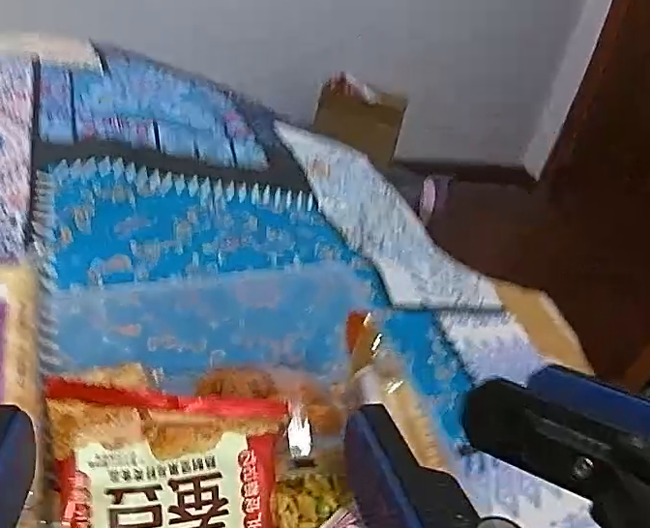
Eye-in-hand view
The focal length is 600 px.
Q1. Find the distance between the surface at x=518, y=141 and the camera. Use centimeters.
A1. The distance between the lens and the surface at x=518, y=141 is 210.4 centimeters.

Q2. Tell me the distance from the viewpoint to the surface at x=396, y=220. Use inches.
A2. Relative to the camera, the surface at x=396, y=220 sits at a depth of 21.0 inches.

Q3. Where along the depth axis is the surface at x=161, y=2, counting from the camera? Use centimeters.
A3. The camera sees the surface at x=161, y=2 at a depth of 118.9 centimeters.

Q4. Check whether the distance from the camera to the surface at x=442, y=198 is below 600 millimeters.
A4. No

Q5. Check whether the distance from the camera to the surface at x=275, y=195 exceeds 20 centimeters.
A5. Yes

